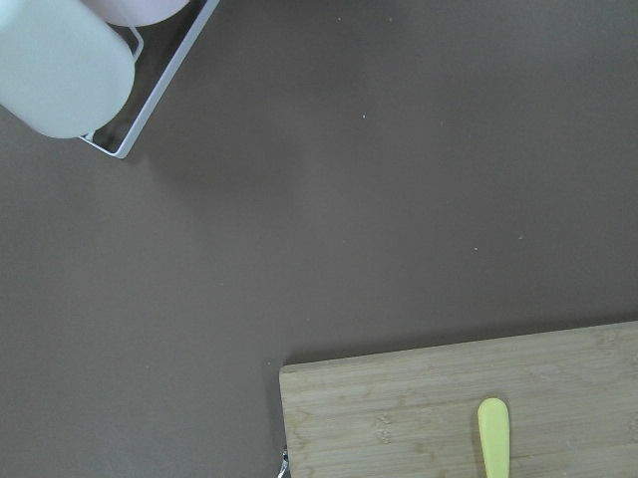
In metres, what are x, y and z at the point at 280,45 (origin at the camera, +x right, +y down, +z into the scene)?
(-0.030, -0.153, 0.360)

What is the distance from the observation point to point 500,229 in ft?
1.184

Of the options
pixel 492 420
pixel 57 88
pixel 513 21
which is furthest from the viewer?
pixel 513 21

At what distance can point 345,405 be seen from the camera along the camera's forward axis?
0.344m

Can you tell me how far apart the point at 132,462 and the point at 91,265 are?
0.517ft

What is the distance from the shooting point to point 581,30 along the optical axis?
0.359 m

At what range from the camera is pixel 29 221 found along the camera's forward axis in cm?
36.1

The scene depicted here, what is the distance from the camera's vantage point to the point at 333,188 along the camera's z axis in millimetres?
361

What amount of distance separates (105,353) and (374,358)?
0.684 ft

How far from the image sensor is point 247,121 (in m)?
0.360

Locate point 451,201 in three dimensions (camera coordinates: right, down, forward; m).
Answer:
(0.102, -0.031, 0.361)

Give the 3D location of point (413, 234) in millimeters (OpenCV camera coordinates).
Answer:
(73, -6, 361)

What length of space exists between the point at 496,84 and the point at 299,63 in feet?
0.505

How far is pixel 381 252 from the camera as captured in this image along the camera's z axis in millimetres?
361

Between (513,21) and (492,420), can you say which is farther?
(513,21)

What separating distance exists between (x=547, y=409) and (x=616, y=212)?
16.1 cm

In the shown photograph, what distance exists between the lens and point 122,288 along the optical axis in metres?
0.361

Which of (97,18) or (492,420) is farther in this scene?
(492,420)

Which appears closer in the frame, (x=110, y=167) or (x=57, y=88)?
(x=57, y=88)

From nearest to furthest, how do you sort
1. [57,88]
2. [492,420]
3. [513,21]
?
[57,88], [492,420], [513,21]

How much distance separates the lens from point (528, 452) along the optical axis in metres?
0.343
